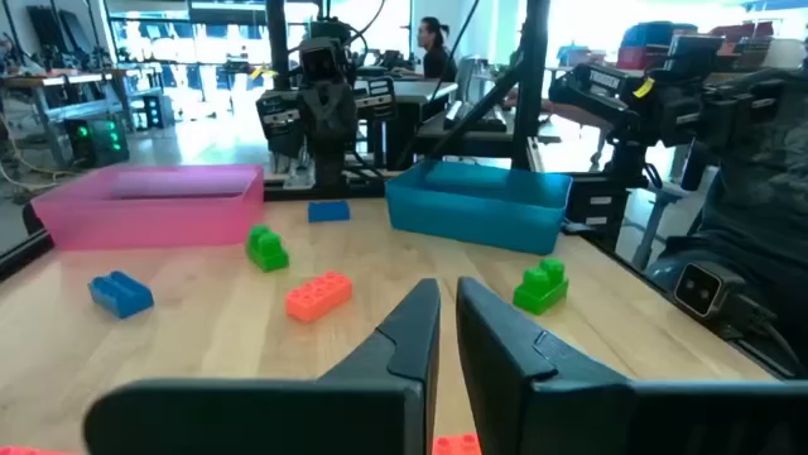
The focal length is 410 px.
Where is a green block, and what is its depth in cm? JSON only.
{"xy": [543, 288], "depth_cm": 41.1}
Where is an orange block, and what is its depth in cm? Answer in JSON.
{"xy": [323, 292], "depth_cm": 40.7}
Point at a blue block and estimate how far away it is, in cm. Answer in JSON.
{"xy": [119, 292], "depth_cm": 39.6}
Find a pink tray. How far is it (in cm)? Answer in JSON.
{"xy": [130, 207], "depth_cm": 50.8}
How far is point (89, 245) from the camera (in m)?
0.521
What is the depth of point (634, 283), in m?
0.473
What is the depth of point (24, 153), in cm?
380.7
